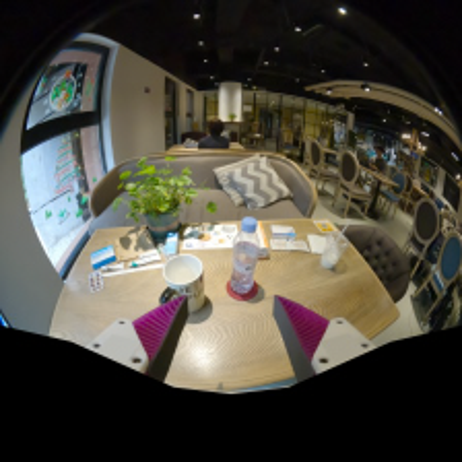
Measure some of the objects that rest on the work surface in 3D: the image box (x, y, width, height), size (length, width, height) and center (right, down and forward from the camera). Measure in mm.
1. white mug: [163, 254, 41, 57]; [92, 90, 127]; [-107, 135, 409] mm

